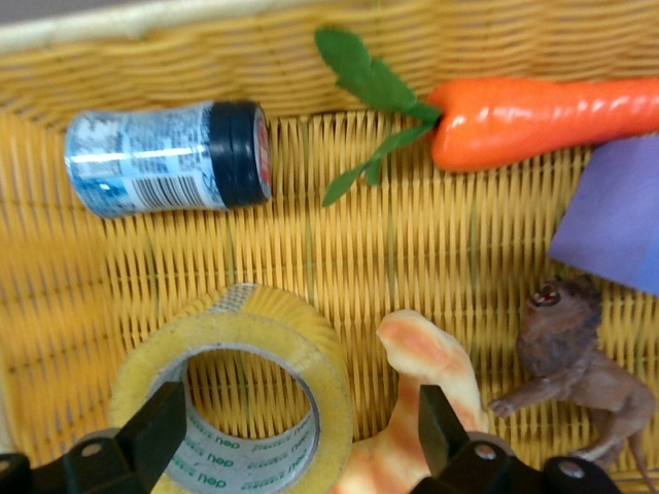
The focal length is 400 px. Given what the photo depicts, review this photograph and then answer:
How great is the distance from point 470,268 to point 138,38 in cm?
18.4

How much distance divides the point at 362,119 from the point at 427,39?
0.05 meters

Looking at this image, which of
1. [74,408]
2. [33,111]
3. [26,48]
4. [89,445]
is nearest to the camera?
[89,445]

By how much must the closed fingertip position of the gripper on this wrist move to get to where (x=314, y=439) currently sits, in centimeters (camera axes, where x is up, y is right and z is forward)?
(-3.0, 0.3, 2.2)

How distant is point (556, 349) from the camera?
0.618 ft

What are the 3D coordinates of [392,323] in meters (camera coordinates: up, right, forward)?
(-0.038, 0.031, 0.204)

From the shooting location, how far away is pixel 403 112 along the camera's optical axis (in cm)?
18.5

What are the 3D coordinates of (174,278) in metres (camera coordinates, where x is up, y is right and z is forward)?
(-0.016, -0.087, 0.219)

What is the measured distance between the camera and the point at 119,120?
0.542 ft

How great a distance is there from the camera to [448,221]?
0.21 m

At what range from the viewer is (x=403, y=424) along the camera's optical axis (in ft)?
0.67

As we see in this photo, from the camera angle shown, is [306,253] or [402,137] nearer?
[402,137]

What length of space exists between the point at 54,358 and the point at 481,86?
0.795 feet

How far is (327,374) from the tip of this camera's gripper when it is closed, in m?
0.02

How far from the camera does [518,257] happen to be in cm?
21.2

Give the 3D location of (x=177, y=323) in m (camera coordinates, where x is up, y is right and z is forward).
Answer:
(-0.032, -0.066, 0.170)

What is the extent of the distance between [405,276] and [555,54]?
0.12 metres

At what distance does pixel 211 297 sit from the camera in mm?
201

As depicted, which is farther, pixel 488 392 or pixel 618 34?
pixel 488 392

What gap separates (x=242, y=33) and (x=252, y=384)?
0.18 metres

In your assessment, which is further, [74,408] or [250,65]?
[74,408]

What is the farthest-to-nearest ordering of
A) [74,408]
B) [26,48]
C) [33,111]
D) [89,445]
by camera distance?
1. [74,408]
2. [33,111]
3. [26,48]
4. [89,445]

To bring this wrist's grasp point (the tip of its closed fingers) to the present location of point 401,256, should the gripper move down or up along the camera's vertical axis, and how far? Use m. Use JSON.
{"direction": "up", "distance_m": 0.055}

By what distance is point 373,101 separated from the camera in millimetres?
184

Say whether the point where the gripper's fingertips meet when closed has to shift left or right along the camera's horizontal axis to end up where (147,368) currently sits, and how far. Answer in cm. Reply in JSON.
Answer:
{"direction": "left", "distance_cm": 7.0}

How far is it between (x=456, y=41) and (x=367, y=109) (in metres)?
0.05

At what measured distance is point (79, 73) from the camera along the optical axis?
16.0 centimetres
